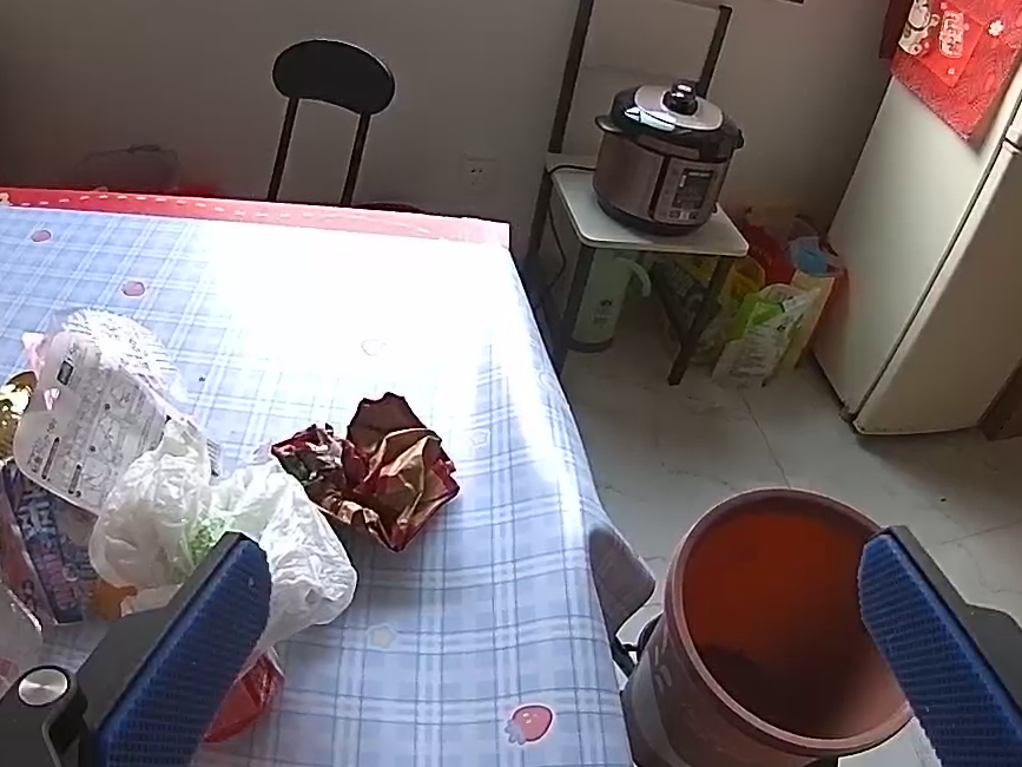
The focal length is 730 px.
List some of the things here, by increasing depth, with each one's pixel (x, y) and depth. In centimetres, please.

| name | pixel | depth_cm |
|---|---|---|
| white plastic bag | [166, 511] | 34.2 |
| crumpled brown wrapper | [389, 472] | 49.3 |
| black folding chair | [340, 74] | 119.0 |
| electric pressure cooker | [665, 153] | 138.8 |

